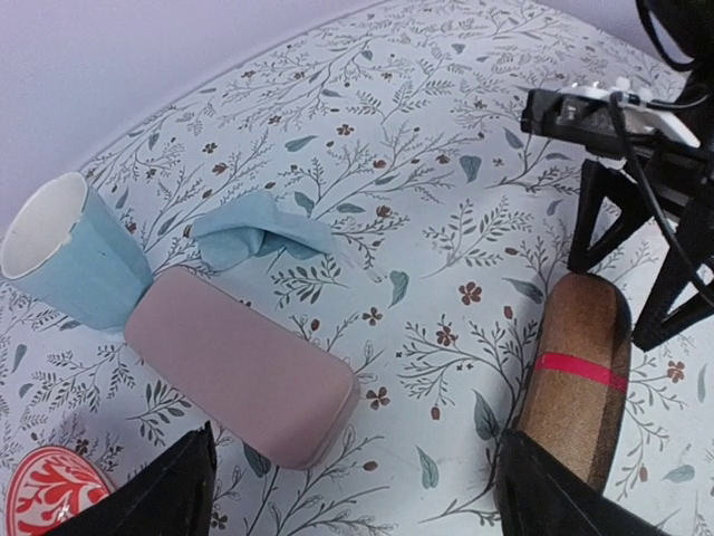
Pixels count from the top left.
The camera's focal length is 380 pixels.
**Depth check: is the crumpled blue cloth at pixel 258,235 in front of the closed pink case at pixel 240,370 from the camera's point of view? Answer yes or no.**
No

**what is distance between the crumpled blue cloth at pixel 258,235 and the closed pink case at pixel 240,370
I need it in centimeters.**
Approximately 10.7 cm

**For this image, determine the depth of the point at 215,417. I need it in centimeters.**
Approximately 19.4 cm

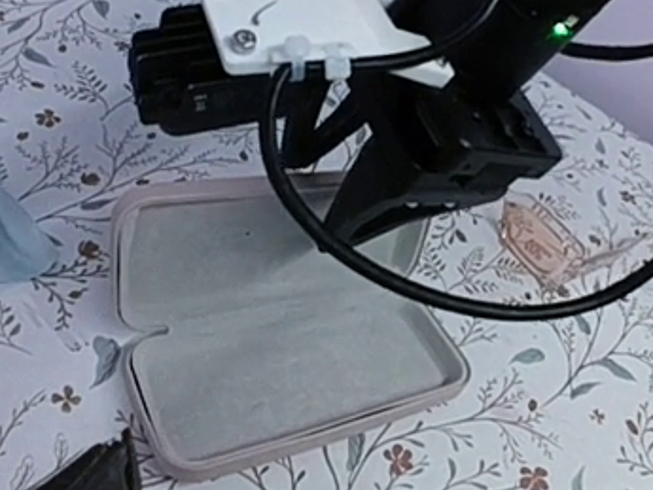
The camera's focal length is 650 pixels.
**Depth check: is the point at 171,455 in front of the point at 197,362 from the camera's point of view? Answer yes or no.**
Yes

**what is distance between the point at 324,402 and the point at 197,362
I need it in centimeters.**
Approximately 6.2 cm

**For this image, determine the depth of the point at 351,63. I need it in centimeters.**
Approximately 17.5 cm

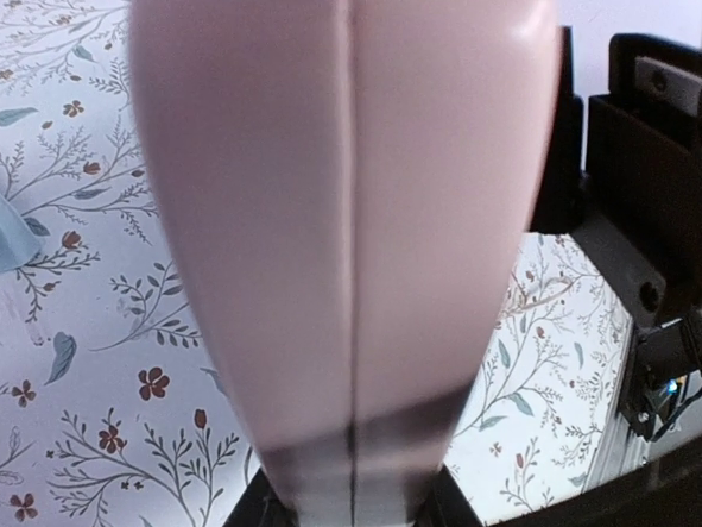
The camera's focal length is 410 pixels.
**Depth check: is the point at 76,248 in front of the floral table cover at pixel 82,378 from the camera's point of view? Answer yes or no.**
No

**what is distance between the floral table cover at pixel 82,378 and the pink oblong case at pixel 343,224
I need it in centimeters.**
Approximately 18.8 cm

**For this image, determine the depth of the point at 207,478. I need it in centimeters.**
Approximately 16.7 cm

